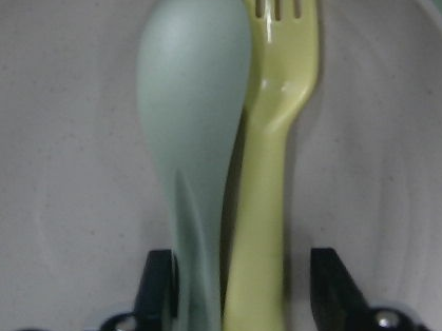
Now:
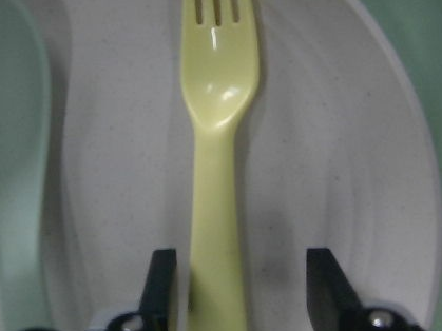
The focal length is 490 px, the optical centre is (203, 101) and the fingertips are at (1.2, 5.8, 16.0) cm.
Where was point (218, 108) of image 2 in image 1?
[272, 105]
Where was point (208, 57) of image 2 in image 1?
[265, 52]
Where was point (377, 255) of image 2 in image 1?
[434, 258]
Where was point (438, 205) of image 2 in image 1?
out of view
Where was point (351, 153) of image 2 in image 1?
[408, 153]
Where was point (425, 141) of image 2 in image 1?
out of view
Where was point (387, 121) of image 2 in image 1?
out of view
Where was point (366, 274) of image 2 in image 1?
[423, 278]
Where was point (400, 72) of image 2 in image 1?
out of view
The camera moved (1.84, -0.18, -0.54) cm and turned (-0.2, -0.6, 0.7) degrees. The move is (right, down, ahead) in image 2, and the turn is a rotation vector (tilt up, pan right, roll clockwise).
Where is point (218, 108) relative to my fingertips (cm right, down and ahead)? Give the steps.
Same point in image 1: (272, 105)
Lens distortion: small
With the camera's turn undone = (272, 105) rotated by (0.2, 0.6, -0.7) degrees = (277, 102)
Disparity in x = 277 - 218 = 59 px
Pixels from centre = 277 - 203 = 74 px
Depth = (focal length * move right - pixels from centre * move ahead) / disparity = (490 * 1.84 - 74 * (-0.54)) / 59 = (901.6 - (-39.96)) / 59 = 941.56 / 59 = 16.0 cm
Right of the camera = (x - centre x) * depth / focal length = (218 - 203) * 16.0 / 490 = 0.5 cm
Down from the camera = (y - centre y) * depth / focal length = (108 - 101) * 16.0 / 490 = 0.2 cm
Offset = (right, down, depth) - fingertips = (0.5, 0.2, 16.0) - (1.2, 5.8, 16.0) = (-0.7, -5.6, 0.0) cm
Between the fingers? no
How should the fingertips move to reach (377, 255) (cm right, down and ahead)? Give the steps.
Same point in image 1: (434, 258)
Lens distortion: small
With the camera's turn undone = (434, 258) rotated by (0.2, 0.6, -0.7) degrees = (442, 254)
Disparity in x = 442 - 377 = 65 px
Pixels from centre = 442 - 203 = 239 px
Depth = (focal length * move right - pixels from centre * move ahead) / disparity = (490 * 1.84 - 239 * (-0.54)) / 65 = (901.6 - (-129.06)) / 65 = 1030.66 / 65 = 15.9 cm
Right of the camera = (x - centre x) * depth / focal length = (377 - 203) * 15.9 / 490 = 5.6 cm
Down from the camera = (y - centre y) * depth / focal length = (255 - 101) * 15.9 / 490 = 5.0 cm
Offset = (right, down, depth) - fingertips = (5.6, 5.0, 15.9) - (1.2, 5.8, 16.0) = (4.4, -0.8, -0.1) cm
Between the fingers? maybe
